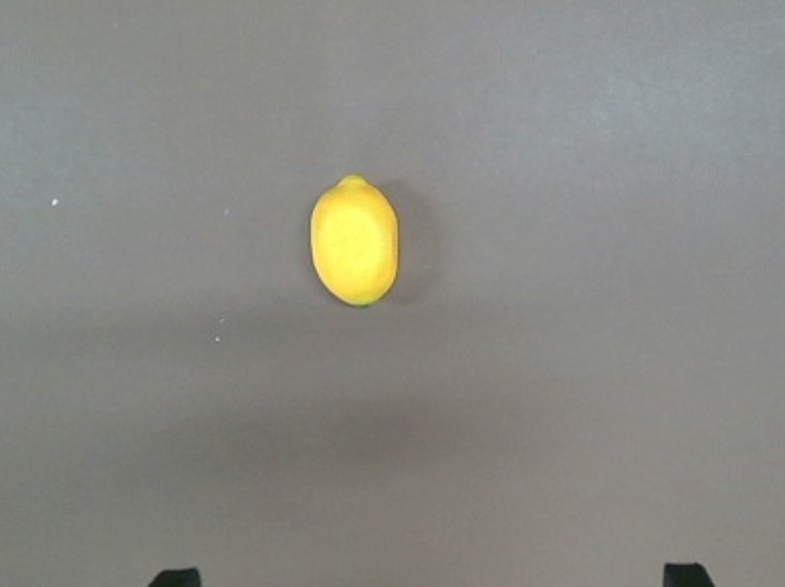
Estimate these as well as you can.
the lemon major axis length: 4 inches.
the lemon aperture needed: 2 inches.
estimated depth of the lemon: 21 inches.
